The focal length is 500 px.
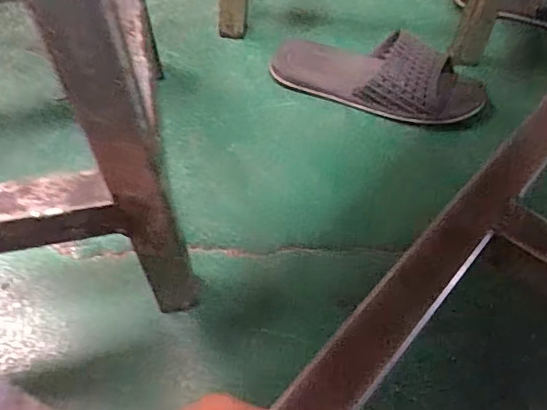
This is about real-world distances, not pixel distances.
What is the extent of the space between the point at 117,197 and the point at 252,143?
24.3cm

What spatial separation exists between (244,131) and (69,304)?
0.765ft

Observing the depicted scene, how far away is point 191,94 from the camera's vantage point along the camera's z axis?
1.793 ft

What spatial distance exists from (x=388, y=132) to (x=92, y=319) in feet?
1.079

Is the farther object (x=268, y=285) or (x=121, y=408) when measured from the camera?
(x=268, y=285)

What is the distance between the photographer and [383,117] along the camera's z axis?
525 millimetres

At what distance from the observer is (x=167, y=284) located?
0.354 metres

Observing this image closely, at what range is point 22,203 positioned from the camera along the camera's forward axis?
27.8 centimetres

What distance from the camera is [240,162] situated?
19.18 inches

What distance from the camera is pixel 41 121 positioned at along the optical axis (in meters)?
0.511

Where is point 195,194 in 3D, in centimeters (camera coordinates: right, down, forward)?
(-7.0, -0.9, 45.1)

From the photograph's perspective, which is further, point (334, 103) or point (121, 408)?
point (334, 103)

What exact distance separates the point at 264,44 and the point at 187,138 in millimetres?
183

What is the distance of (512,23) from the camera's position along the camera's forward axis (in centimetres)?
66.5

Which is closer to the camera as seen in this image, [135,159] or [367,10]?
[135,159]

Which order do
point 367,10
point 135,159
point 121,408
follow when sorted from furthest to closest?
point 367,10
point 121,408
point 135,159

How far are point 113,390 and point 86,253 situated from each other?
0.390 feet

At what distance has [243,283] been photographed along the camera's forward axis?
1.334 feet

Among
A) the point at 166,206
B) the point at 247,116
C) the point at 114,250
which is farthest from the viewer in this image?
the point at 247,116

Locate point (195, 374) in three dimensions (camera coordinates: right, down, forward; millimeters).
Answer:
(-56, 122, 361)

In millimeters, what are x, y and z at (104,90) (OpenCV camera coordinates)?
(-76, -52, 227)

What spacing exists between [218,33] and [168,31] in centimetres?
6.3

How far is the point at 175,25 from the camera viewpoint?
621 mm
